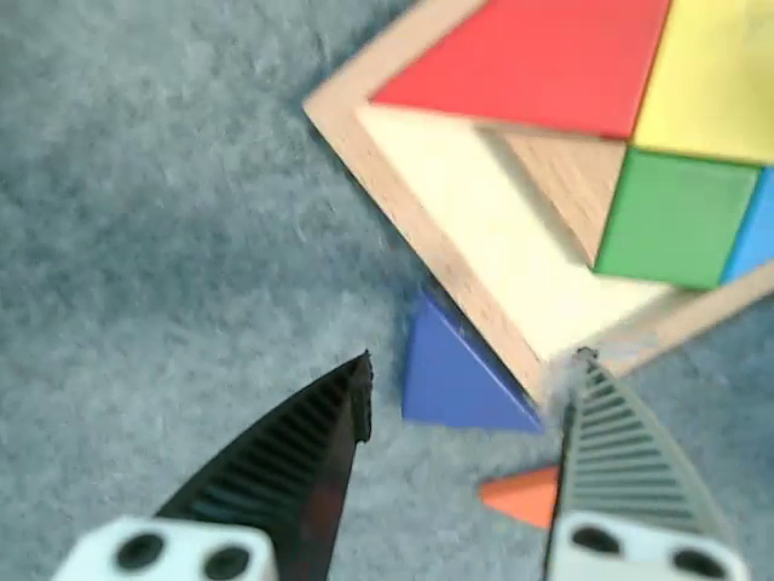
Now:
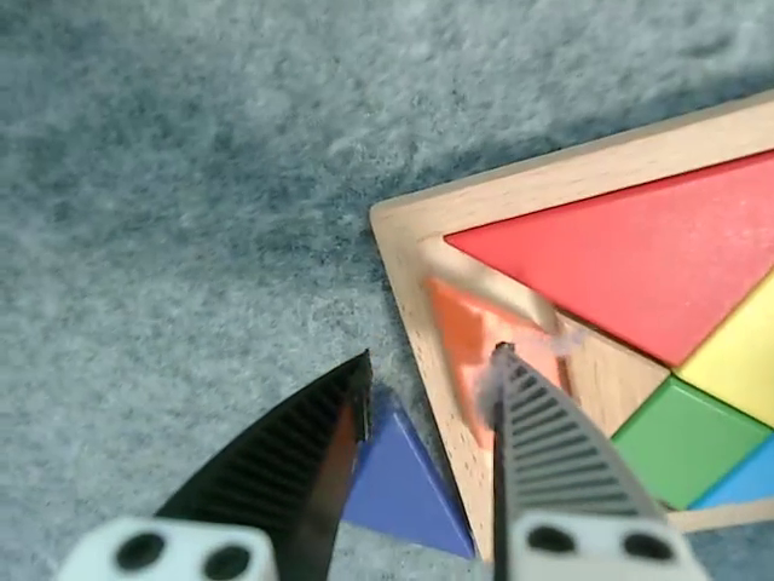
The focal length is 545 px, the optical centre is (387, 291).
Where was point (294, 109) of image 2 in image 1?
[217, 50]
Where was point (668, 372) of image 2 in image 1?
[624, 145]
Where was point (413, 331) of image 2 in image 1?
[382, 200]
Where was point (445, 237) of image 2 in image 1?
[370, 100]
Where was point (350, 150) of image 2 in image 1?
[272, 66]
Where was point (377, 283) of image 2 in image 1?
[342, 176]
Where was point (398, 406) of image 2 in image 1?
[407, 287]
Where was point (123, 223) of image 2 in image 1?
[129, 204]
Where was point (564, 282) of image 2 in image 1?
[488, 97]
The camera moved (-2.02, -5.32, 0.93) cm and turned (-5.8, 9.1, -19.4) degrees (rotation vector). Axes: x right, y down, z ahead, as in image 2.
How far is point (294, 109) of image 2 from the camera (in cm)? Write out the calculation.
Match in image 1: (217, 50)
Lens distortion: small
With the camera's turn undone = (217, 50) rotated by (5.8, -9.1, 19.4) degrees = (218, -98)
Parallax in y = -98 - 109 = -207 px
Pixels from centre = -98 - 291 = -389 px
Depth = (focal length × move down - pixels from centre × move ahead) / parallax = (545 × (-5.32) - (-389) × 0.93) / (-207) = (-2899.4 - (-361.77)) / (-207) = -2537.63 / (-207) = 12.3 cm
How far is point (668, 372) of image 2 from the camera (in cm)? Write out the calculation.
Match in image 1: (624, 145)
Lens distortion: small
With the camera's turn undone = (624, 145) rotated by (5.8, -9.1, 19.4) degrees = (575, 167)
Parallax in y = 167 - 372 = -205 px
Pixels from centre = 167 - 291 = -124 px
Depth = (focal length × move down - pixels from centre × move ahead) / parallax = (545 × (-5.32) - (-124) × 0.93) / (-205) = (-2899.4 - (-115.32)) / (-205) = -2784.08 / (-205) = 13.6 cm
